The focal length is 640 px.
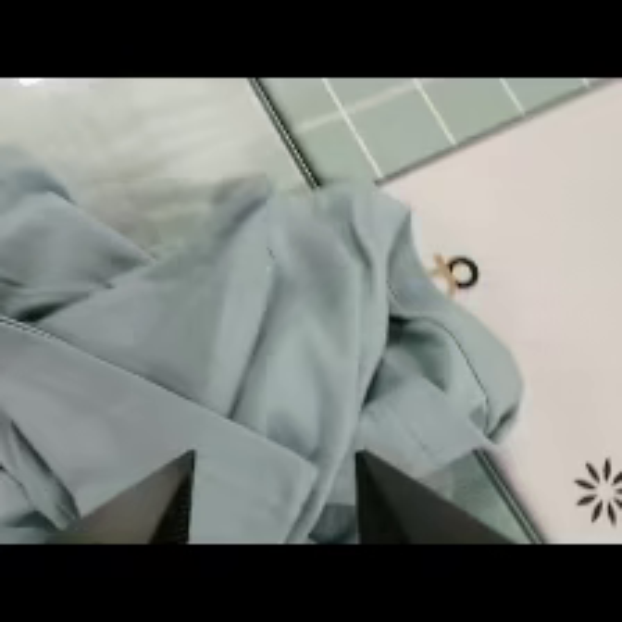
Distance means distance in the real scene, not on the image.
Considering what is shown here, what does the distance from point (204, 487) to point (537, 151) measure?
28.6 cm

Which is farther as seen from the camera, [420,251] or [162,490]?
[420,251]

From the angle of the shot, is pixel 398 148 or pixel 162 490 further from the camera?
pixel 398 148

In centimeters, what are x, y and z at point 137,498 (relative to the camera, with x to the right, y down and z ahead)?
(-3.2, 3.7, 15.3)

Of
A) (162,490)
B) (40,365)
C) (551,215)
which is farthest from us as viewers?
(551,215)

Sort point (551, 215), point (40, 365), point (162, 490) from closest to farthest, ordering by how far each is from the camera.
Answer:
point (162, 490), point (40, 365), point (551, 215)

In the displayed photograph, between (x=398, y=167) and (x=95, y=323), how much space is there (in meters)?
0.20

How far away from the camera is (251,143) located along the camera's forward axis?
365 millimetres

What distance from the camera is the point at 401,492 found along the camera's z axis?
0.524ft

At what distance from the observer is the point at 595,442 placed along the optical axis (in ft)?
1.18

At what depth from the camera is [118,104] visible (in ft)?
1.18

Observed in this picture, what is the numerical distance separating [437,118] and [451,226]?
0.227 ft

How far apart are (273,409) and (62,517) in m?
0.11

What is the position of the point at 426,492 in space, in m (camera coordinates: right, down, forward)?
(0.039, 0.037, 0.161)

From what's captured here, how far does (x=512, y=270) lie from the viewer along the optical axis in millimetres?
373

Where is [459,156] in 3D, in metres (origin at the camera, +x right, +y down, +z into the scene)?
(0.113, -0.113, 0.382)

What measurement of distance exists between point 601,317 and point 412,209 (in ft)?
0.42

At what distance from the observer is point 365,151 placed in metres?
0.37

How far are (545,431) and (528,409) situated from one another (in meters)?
0.01

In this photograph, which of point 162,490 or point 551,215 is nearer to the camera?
point 162,490

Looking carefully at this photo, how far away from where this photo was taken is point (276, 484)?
28.3 cm

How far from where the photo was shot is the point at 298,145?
36.9 centimetres

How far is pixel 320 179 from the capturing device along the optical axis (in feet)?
1.20
